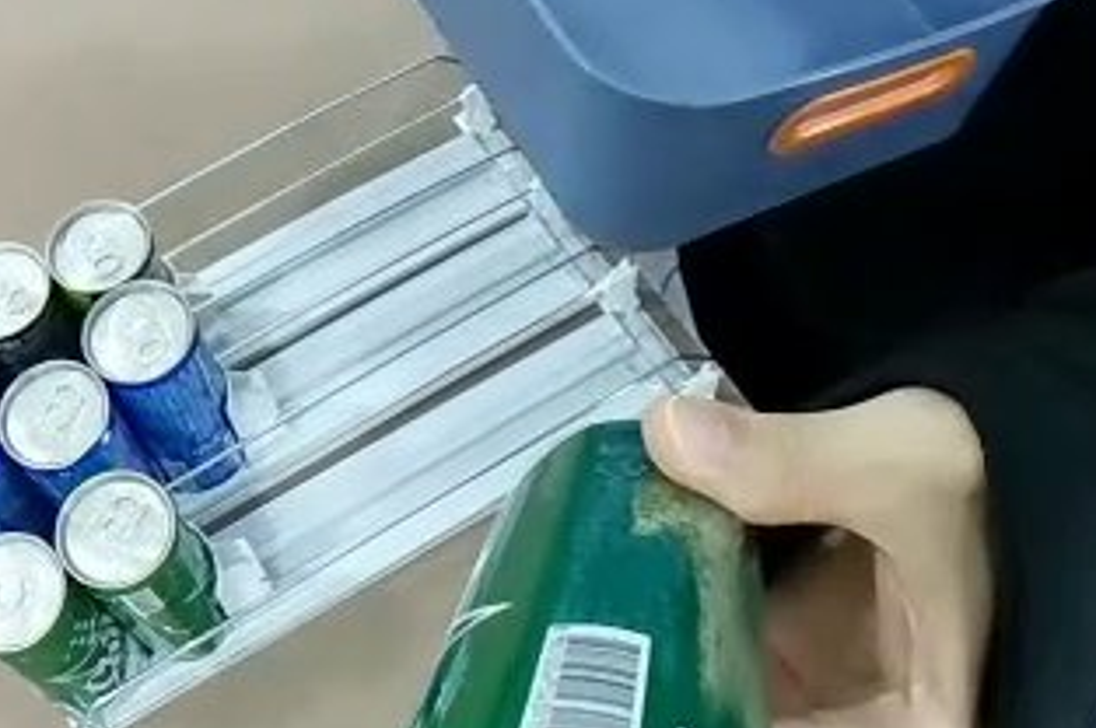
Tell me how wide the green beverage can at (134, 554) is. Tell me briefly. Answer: It measures about 1.9 inches.
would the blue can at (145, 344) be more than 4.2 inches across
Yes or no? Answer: no
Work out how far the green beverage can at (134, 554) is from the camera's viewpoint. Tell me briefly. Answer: Roughly 19.7 inches from the viewpoint.
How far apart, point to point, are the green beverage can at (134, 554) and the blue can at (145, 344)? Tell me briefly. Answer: My estimate is 3.8 inches.
